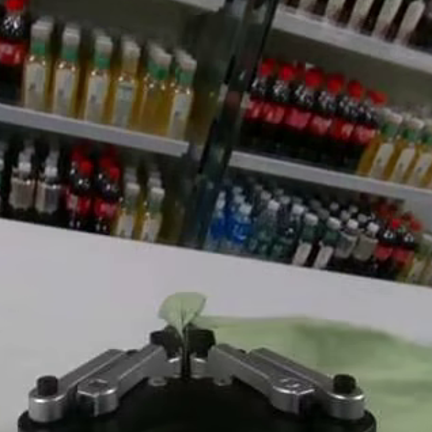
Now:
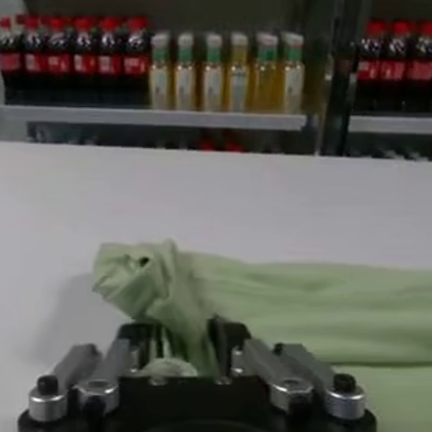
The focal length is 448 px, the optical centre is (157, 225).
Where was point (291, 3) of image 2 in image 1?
[185, 19]
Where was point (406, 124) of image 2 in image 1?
[278, 167]
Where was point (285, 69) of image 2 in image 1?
[175, 92]
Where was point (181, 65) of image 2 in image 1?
[63, 65]
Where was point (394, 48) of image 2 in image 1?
[278, 92]
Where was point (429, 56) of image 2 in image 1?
[306, 106]
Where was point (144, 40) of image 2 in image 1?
[23, 25]
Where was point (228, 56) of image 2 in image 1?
[117, 65]
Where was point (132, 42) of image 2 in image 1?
[7, 25]
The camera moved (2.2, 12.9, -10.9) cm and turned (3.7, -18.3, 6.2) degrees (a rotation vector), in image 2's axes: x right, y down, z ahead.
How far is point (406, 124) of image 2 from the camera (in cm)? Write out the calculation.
Same point in image 1: (278, 167)
Lens distortion: small
Corrected for the turn = (278, 167) rotated by (-3.7, 18.3, -6.2) degrees = (444, 167)
Shift in y = 167 - 124 = 43 px
Pixels from centre = 167 - 225 = -58 px
Depth = (focal length · move down - pixels from centre · move ahead) / shift = (448 · 12.9 - (-58) · (-10.9)) / 43 = (5779.2 - 632.2) / 43 = 5147 / 43 = 119.7 cm
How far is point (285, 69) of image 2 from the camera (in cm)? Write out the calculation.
Same point in image 1: (175, 92)
Lens distortion: small
Corrected for the turn = (175, 92) rotated by (-3.7, 18.3, -6.2) degrees = (309, 107)
Shift in y = 107 - 69 = 38 px
Pixels from centre = 107 - 225 = -118 px
Depth = (focal length · move down - pixels from centre · move ahead) / shift = (448 · 12.9 - (-118) · (-10.9)) / 38 = (5779.2 - 1286.2) / 38 = 4493 / 38 = 118.2 cm
